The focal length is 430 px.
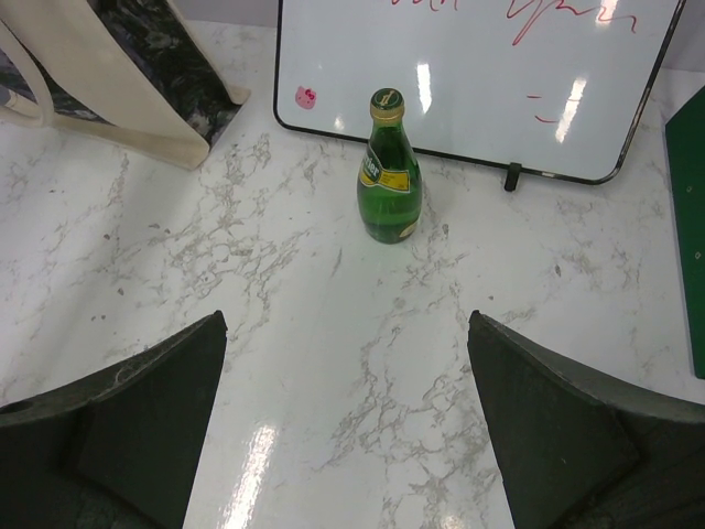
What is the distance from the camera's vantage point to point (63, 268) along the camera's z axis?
52.3 cm

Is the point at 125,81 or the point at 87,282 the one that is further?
the point at 87,282

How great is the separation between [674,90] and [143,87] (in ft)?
2.148

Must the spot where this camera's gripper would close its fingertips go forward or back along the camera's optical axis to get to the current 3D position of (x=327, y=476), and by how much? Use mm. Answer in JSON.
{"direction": "forward", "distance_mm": 243}

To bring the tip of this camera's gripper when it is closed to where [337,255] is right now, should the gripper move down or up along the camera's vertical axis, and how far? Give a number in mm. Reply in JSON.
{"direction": "up", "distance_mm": 32}

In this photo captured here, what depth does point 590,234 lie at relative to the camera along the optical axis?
18.81 inches

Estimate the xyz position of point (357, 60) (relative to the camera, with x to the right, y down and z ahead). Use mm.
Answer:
(8, -243, 508)

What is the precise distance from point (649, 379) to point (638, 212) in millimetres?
192

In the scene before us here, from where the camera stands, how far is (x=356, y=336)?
45.0cm

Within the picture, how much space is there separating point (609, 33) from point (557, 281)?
253mm

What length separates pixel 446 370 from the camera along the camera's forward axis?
1.396 feet

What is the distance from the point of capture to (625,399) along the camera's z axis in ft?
0.240

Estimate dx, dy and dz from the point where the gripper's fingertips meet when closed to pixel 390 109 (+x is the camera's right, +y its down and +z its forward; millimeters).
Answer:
(34, -144, 191)

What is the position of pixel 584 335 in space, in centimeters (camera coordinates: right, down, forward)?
(23.4, 7.0, 42.8)

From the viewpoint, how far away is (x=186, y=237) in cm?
52.6

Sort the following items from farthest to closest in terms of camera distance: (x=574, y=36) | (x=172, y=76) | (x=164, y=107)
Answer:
(x=172, y=76)
(x=164, y=107)
(x=574, y=36)

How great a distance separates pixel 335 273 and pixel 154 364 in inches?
15.18

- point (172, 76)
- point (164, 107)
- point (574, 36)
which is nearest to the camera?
point (574, 36)

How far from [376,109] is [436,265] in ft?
0.651

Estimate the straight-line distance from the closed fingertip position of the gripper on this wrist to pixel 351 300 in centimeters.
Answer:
32.0

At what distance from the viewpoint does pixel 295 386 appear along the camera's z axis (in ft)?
1.419

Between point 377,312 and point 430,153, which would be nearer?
point 377,312

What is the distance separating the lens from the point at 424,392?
418mm

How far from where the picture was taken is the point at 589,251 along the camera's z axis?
1.537 ft

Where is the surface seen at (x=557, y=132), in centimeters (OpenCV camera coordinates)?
(22.8, -14.5, 46.9)

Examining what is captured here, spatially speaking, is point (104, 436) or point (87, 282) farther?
point (87, 282)

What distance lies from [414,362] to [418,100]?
29.8 centimetres
